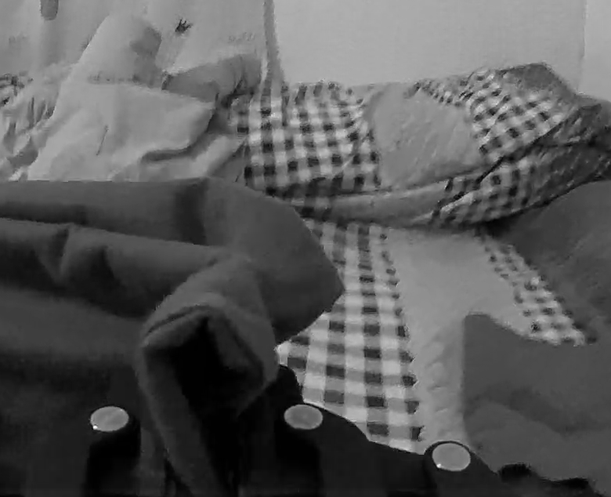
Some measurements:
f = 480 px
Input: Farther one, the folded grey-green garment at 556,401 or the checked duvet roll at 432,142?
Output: the checked duvet roll
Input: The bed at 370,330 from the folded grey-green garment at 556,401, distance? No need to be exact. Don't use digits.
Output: twenty-nine centimetres
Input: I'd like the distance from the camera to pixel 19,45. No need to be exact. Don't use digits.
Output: one hundred thirty-three centimetres
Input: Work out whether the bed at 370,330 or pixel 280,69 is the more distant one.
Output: pixel 280,69
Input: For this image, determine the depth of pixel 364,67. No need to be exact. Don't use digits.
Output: one hundred thirty-eight centimetres
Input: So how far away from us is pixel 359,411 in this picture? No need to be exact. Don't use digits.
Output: fifty-two centimetres
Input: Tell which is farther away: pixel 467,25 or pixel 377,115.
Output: pixel 467,25
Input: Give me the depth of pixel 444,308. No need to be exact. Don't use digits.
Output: seventy-six centimetres
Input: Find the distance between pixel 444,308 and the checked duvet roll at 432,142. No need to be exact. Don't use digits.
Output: forty centimetres
